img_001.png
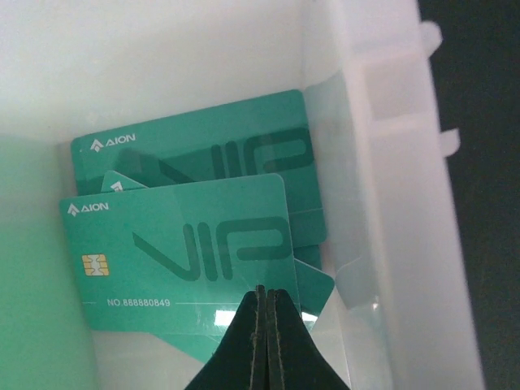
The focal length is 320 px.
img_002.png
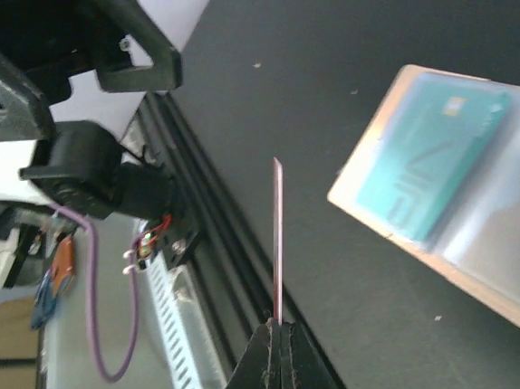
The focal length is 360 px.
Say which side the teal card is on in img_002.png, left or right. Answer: Right
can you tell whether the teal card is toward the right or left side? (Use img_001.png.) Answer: Left
